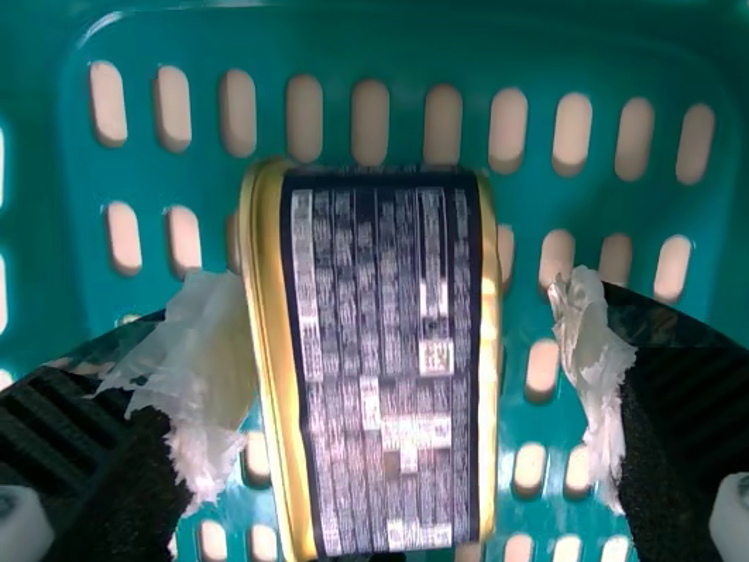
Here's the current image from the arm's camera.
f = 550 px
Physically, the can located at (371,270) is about 8.3 cm in length.
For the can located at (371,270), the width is 4.8 cm.
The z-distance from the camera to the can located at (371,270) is 10.3 cm.
